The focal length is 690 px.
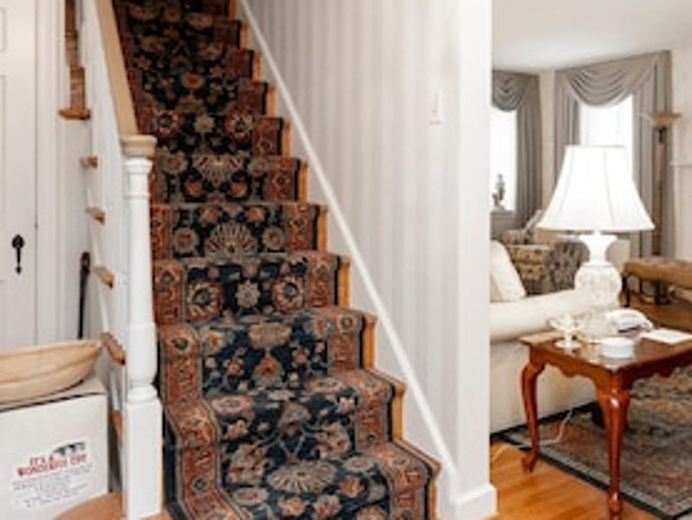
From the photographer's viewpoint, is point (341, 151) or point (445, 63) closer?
point (445, 63)

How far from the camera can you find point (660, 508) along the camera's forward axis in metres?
2.56

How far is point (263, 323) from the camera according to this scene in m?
2.84

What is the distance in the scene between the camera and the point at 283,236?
11.0ft

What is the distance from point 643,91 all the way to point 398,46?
16.8 ft

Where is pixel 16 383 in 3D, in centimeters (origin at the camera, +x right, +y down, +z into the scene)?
(-101, 37, 248)

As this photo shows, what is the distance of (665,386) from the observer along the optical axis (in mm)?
3888

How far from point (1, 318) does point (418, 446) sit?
6.70 feet

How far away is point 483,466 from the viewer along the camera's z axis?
8.54 feet

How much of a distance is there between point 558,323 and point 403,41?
54.7 inches

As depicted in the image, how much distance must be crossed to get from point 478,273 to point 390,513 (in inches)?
35.0

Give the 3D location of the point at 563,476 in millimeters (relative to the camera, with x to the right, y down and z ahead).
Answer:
(947, 918, 2931)

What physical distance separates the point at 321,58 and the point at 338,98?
30cm

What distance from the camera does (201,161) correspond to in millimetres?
3427

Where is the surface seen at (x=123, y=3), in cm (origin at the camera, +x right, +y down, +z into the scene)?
(-124, -150, 411)

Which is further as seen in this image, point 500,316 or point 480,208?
point 500,316

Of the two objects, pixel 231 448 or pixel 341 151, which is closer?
pixel 231 448

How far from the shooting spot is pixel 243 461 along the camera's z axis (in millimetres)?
2565

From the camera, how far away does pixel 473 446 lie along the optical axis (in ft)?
8.39

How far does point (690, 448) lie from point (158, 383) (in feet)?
7.59

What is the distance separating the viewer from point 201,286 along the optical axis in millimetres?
2930
